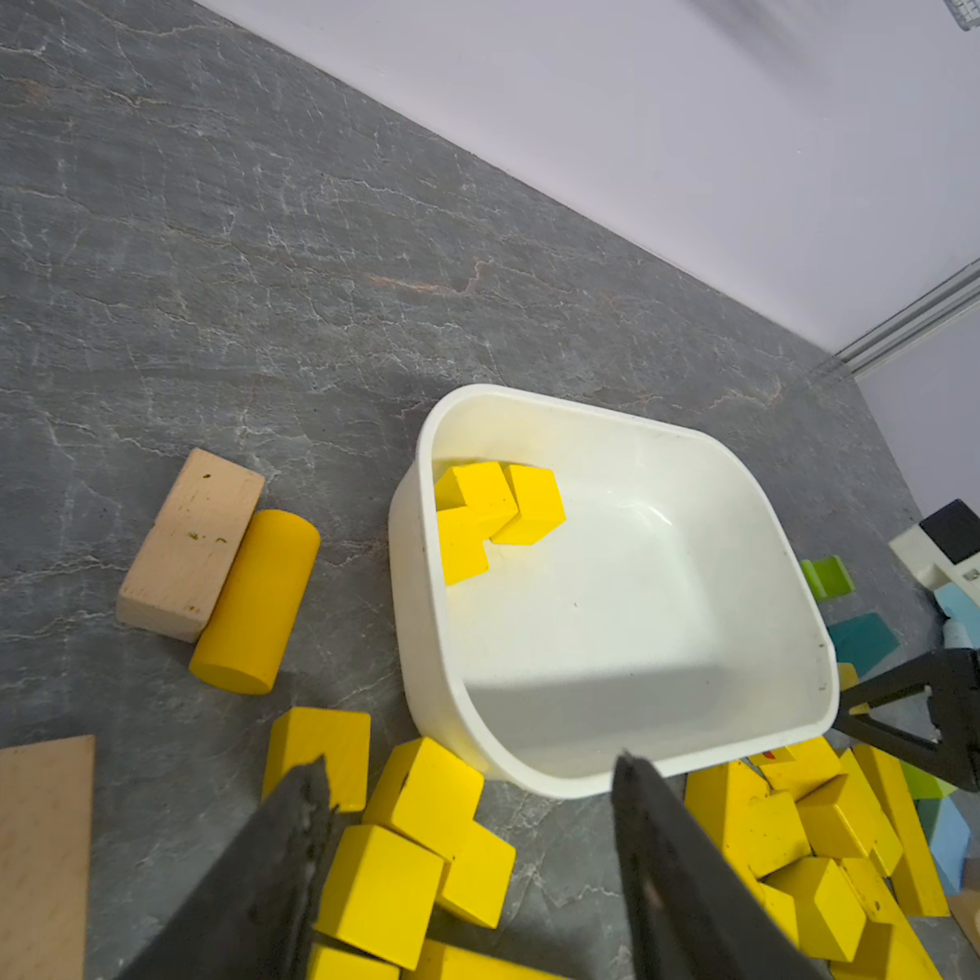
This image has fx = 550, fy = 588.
Would a left-to-right scan of this photo reach the tan block @ (188, 545) before the tan plank @ (33, 855)? no
To separate the yellow cylinder @ (253, 602) from the tan plank @ (33, 855) by inserting the gripper between them, on which side of the tan plank @ (33, 855) does it enter in the image, left or right? right
Sweeping your gaze up the frame from its lower edge, which would you notice first, the yellow cylinder @ (253, 602) or the tan plank @ (33, 855)? the tan plank
In top-left-origin pixel coordinates, would checking whether the y of the tan plank @ (33, 855) exceeds the y of the yellow cylinder @ (253, 602) return true? yes
If the camera were rotated 180 degrees about its viewing axis, would the yellow cylinder @ (253, 602) appear to the right of the gripper? yes
